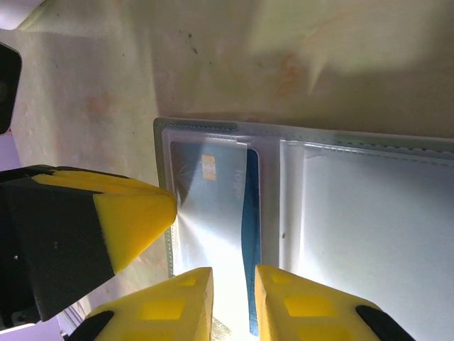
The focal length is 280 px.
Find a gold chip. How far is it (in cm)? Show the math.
Location: (208, 167)
Edge pixels: (208, 155), (208, 180)
Span in the image = 180 - 155 = 25 px
True span ≈ 1.1 cm
Distance = focal length · true span / span in the image = 280 · 1.1 / 25 = 12.3 cm
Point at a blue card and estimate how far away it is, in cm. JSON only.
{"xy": [251, 234], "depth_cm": 11.3}
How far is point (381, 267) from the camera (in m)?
0.082
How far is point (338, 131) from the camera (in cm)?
8.5
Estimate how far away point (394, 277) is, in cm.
8.0
